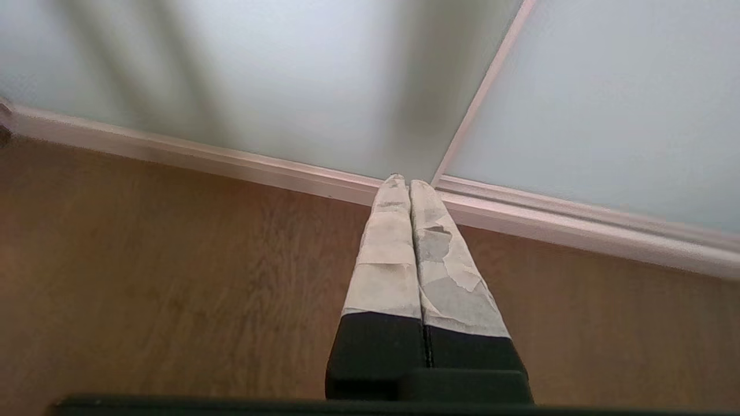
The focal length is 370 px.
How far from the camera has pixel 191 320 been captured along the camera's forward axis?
63.2 cm

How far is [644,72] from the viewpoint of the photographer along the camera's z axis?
40.3 cm

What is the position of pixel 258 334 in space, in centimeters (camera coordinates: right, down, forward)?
(-19.4, 21.4, 63.6)

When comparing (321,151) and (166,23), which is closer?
(166,23)

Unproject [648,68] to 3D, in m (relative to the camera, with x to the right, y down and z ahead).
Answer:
(0.300, -0.153, 0.398)

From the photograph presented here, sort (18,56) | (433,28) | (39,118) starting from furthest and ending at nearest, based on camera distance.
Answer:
1. (39,118)
2. (18,56)
3. (433,28)

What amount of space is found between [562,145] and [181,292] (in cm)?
65.9

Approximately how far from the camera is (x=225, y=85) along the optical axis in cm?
53.3

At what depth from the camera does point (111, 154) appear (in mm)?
738

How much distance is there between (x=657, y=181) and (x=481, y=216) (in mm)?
288

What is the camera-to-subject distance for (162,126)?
66.5 cm

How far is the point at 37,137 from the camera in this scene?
72.6 cm

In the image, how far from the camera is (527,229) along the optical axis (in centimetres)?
75.1

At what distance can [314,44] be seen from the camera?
1.468ft

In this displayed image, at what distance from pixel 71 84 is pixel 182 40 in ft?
0.87

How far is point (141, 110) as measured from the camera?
24.67 inches

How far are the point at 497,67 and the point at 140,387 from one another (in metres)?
0.70

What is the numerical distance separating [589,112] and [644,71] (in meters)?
0.07

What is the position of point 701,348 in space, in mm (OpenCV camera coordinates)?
(662, 278, 738)

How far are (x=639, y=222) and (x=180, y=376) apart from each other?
0.84 metres

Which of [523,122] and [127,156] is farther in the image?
[127,156]

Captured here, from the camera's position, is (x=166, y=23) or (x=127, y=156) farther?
(x=127, y=156)

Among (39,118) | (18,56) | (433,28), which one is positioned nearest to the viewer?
(433,28)
